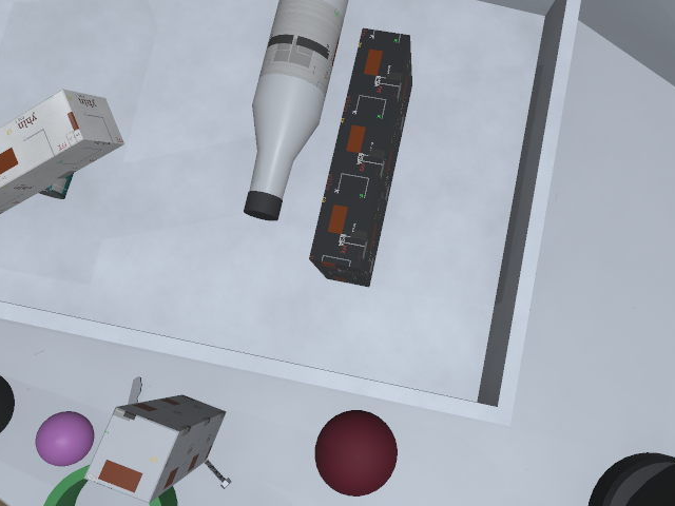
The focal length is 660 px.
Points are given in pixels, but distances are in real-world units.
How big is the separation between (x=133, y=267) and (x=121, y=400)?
113mm

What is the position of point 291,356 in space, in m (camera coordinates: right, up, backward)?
(-0.039, -0.090, -0.574)

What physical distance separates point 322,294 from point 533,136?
233mm

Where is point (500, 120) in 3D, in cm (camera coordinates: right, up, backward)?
(15.4, 12.5, -61.3)

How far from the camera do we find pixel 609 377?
0.576 meters

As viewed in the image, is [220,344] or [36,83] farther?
[36,83]

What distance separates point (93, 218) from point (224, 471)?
0.811ft

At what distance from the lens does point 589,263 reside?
1.949 feet

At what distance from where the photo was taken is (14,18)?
0.625m

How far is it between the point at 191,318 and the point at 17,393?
0.508 feet

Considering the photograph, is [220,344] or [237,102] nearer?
[220,344]

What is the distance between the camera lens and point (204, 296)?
58.3 cm

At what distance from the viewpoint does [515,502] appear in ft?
1.830

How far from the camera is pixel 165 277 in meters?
0.585

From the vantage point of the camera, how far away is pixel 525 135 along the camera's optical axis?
604 mm

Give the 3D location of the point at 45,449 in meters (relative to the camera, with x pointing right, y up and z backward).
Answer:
(-0.225, -0.152, -0.523)

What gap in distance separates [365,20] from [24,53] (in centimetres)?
31.4

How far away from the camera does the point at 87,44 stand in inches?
24.46

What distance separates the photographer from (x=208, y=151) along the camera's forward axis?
605 millimetres

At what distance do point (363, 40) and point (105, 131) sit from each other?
0.695ft
